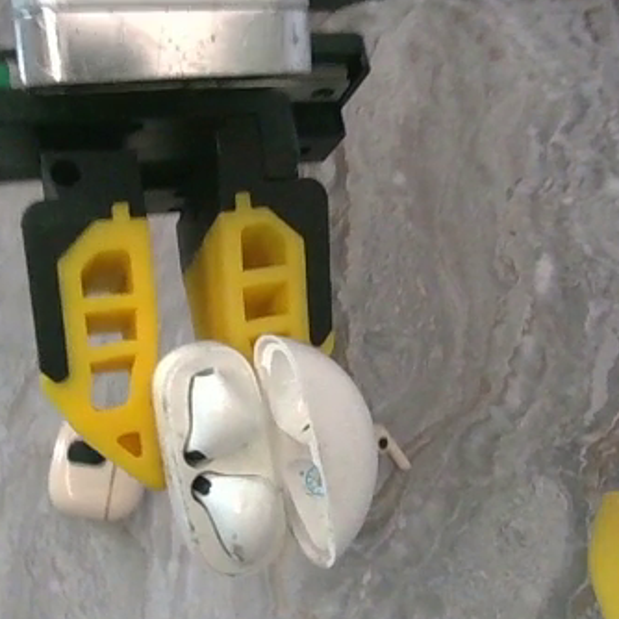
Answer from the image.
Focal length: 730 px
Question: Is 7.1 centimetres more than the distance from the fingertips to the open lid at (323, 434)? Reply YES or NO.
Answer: YES

